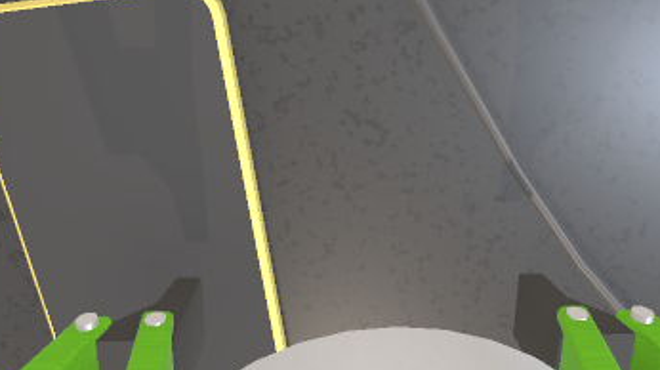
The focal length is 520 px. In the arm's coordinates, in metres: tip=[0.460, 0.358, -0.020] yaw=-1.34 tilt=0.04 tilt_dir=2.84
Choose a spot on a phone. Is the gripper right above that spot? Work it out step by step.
Phone: pixel (128, 161)
Where the gripper would land: (357, 261)
Gap right in the image: about -0.063 m
Gap up in the image: about 0.036 m
Image right, in the arm's axes = (cos(yaw), sin(yaw)) = (cos(-1.34), sin(-1.34)) = (0.229, -0.973)
Image up, in the arm's axes = (-sin(yaw), cos(yaw)) = (0.973, 0.229)
Move = gap right * image right + gap up * image up = -0.063 * (0.229, -0.973) + 0.036 * (0.973, 0.229) = (0.021, 0.070) m
New position = tip + move = (0.460, 0.358) + (0.021, 0.070) = (0.481, 0.428) m
Length of the move = sqrt(0.021^2 + 0.070^2) = 0.073 m
Lined up (within 0.02 m)? 0.073 >= 0.02, so no
